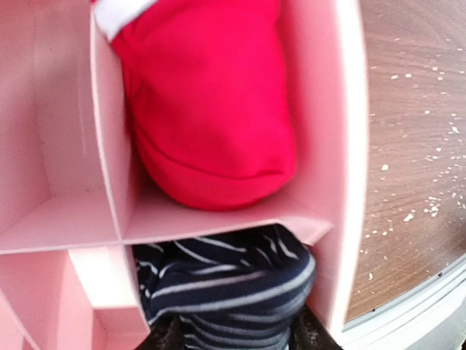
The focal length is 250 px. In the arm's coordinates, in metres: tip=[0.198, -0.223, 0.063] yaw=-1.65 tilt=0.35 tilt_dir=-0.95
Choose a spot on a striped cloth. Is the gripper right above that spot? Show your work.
Striped cloth: at (235, 287)
Where the gripper would land: (242, 307)
Gap right in the picture ≈ -0.006 m
Gap up in the picture ≈ 0.025 m
Picture right, in the arm's axes = (cos(yaw), sin(yaw)) = (cos(-1.65), sin(-1.65)) = (-0.079, -0.997)
Picture up, in the arm's axes = (-sin(yaw), cos(yaw)) = (0.997, -0.079)
Move = gap right × picture right + gap up × picture up = -0.006 × (-0.079, -0.997) + 0.025 × (0.997, -0.079) = (0.025, 0.004) m
Target = tip + move = (0.198, -0.223) + (0.025, 0.004) = (0.223, -0.219) m
Distance to move = √(0.025² + 0.004²) = 0.025 m
Lined up (within 0.02 m)? 0.025 ≥ 0.02, so no
